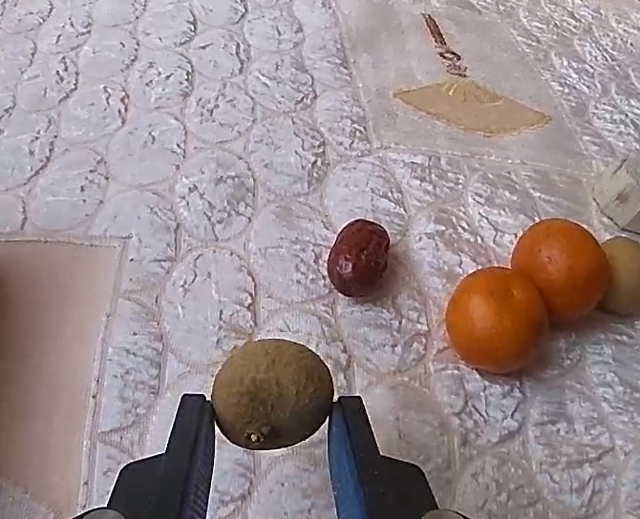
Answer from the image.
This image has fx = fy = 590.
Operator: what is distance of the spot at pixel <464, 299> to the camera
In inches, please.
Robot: Somewhere near 6.7 in.
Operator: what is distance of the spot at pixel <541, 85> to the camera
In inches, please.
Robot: Somewhere near 11.1 in.
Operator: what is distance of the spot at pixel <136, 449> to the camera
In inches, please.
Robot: Somewhere near 5.9 in.
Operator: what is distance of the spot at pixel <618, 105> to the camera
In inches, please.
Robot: Somewhere near 11.1 in.
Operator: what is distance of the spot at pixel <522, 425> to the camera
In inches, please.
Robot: Somewhere near 6.6 in.
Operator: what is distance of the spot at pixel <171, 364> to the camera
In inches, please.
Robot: Somewhere near 6.6 in.
